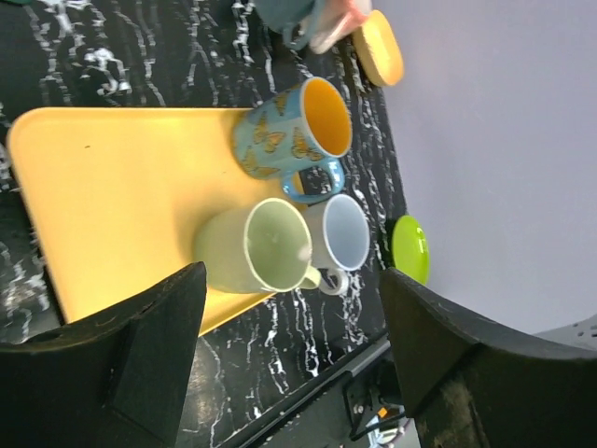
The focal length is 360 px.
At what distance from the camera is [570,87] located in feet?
2.032

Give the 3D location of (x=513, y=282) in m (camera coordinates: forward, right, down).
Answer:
(0.721, 0.428, 0.110)

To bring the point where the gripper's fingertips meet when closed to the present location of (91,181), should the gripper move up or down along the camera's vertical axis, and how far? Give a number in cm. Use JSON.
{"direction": "up", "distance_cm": 5.8}

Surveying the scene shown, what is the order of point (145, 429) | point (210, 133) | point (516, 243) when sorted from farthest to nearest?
point (516, 243) → point (210, 133) → point (145, 429)

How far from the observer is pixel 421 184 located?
0.809m

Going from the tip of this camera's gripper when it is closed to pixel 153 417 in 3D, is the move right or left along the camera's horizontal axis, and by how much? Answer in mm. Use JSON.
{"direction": "left", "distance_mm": 36}

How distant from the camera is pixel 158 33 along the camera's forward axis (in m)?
0.376

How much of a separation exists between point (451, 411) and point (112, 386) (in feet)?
0.243

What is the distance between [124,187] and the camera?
324 mm

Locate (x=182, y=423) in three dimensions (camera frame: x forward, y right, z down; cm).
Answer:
(33.4, -10.9, 18.1)

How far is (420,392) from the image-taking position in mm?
103

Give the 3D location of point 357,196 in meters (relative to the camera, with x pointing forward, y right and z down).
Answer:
(0.625, 0.099, -0.053)

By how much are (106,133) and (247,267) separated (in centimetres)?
17.3

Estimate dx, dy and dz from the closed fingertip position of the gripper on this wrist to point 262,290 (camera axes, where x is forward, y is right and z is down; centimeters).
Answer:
(17.8, -3.1, 3.7)

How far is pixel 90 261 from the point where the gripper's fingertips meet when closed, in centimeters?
22.2

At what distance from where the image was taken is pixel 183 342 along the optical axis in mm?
116

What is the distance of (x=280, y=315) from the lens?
1.471ft

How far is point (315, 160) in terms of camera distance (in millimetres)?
379

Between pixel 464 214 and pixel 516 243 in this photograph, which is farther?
pixel 464 214

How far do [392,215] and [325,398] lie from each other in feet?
1.219

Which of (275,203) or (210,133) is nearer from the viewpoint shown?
(275,203)

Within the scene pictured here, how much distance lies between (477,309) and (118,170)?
2.432ft

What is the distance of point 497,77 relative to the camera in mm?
686

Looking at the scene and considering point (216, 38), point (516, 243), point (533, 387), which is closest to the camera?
point (533, 387)

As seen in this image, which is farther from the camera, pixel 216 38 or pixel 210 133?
pixel 216 38

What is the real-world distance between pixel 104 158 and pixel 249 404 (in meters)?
0.289

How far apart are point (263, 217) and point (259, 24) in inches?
11.90
